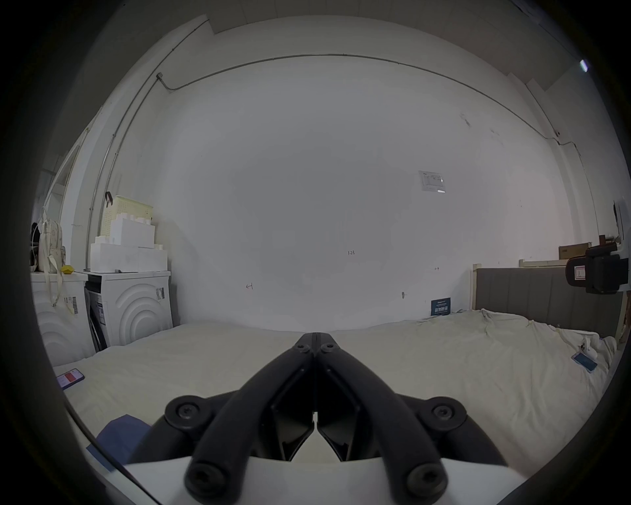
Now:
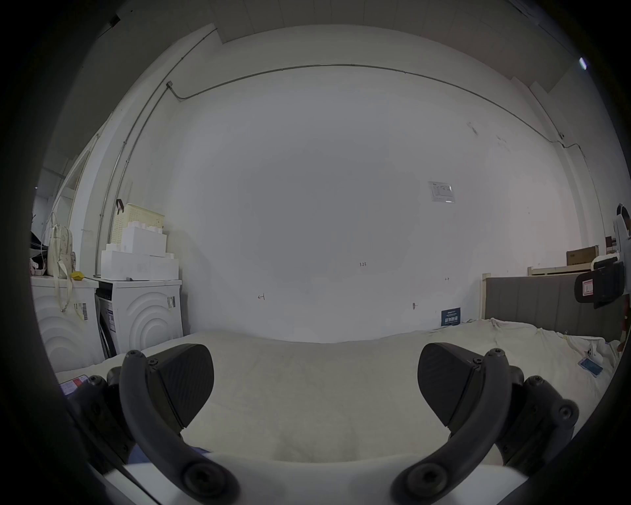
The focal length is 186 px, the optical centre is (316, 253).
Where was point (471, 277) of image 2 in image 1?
[461, 268]
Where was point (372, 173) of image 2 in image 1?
[361, 162]
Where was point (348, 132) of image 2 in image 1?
[338, 121]
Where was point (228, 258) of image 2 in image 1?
[216, 247]
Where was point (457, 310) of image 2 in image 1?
[447, 300]
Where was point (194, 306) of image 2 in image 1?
[183, 297]
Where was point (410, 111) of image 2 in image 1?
[402, 101]
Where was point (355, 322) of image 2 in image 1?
[343, 311]
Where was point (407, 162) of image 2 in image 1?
[397, 151]
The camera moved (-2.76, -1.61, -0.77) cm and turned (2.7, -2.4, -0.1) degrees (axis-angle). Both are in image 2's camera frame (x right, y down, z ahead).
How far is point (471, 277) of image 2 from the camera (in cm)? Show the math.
Same point in image 1: (461, 268)
Lens distortion: too large to triangulate
Estimated depth ≈ 105.1 cm
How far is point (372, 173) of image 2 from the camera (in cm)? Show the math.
Same point in image 1: (361, 162)
Lens distortion: too large to triangulate
Estimated depth ≈ 118.6 cm
